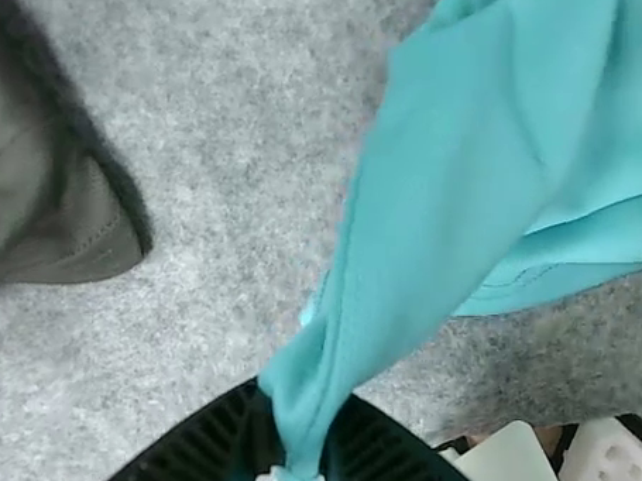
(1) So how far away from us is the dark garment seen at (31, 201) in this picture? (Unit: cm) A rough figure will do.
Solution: It's 18 centimetres away.
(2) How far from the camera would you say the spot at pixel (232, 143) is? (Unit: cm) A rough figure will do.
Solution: Around 20 centimetres.
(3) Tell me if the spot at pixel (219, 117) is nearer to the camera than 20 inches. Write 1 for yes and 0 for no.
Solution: 1
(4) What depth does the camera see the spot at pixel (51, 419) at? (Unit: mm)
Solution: Close to 239 millimetres.
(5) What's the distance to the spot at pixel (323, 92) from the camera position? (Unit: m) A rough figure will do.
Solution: Looks like 0.19 metres.
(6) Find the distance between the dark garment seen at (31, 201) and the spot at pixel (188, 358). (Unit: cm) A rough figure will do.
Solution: Around 8 centimetres.
